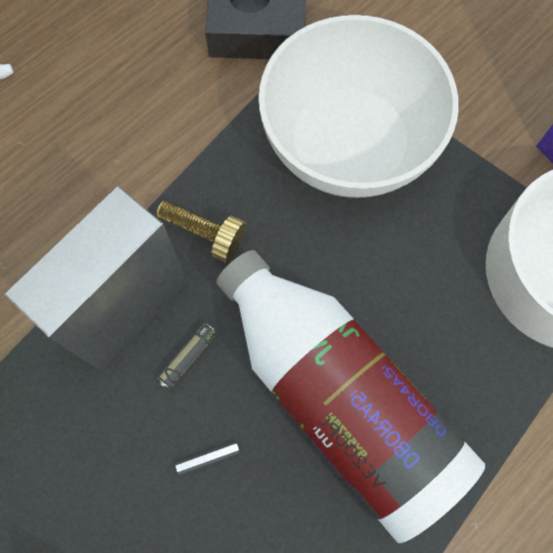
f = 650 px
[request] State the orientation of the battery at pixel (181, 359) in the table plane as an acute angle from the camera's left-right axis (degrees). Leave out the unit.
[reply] 51
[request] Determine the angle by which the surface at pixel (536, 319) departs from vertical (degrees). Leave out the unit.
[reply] 1
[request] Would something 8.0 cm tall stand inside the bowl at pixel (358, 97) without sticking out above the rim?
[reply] no
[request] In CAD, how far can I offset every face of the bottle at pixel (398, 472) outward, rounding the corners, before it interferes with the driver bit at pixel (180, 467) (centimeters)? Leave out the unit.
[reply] 3.8
